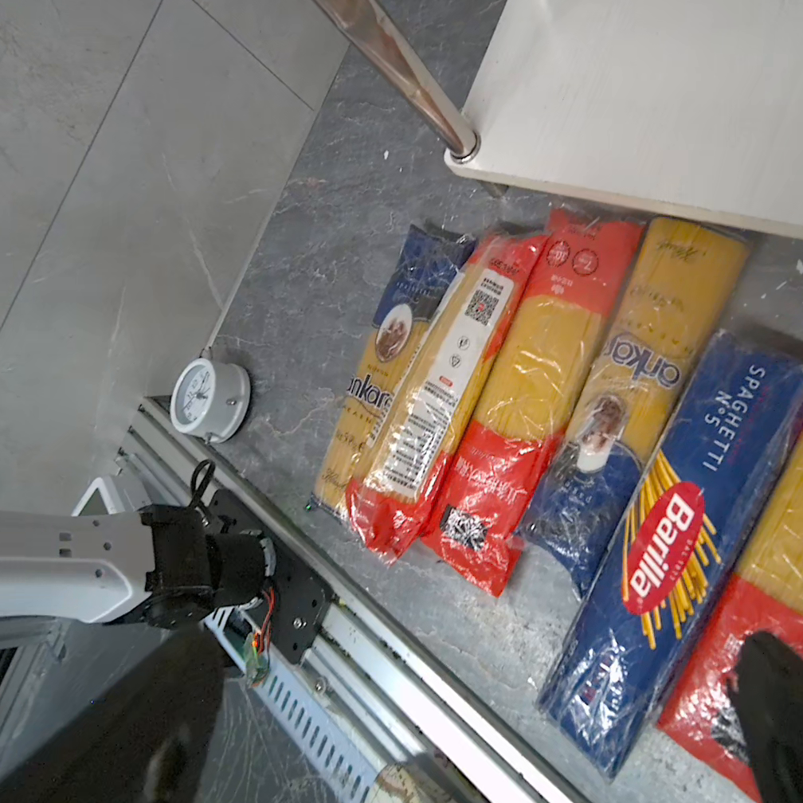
For the white label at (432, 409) and the blue Barilla pack at (735, 425), the object closer to the fingertips of the gripper is the blue Barilla pack.
In the frame, the blue Barilla pack at (735, 425) relative to the red-ended pack at (512, 438) is on the right.
